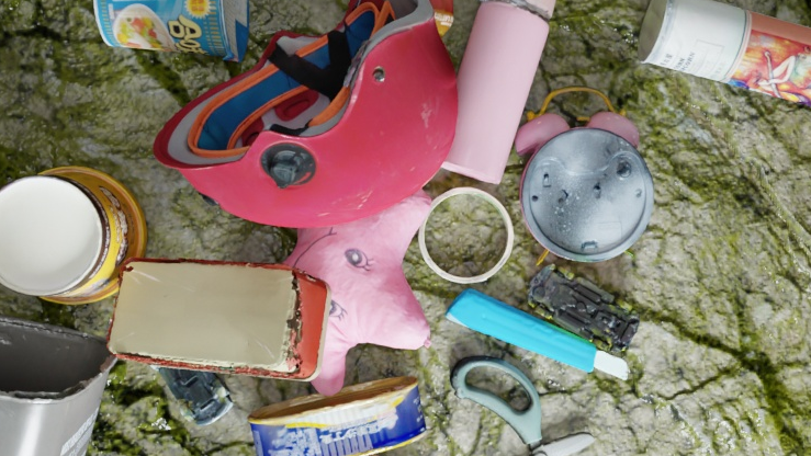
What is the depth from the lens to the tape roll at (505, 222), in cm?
90.5
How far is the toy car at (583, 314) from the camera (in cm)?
91.0
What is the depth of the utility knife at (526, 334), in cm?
91.2
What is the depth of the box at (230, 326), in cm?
80.1
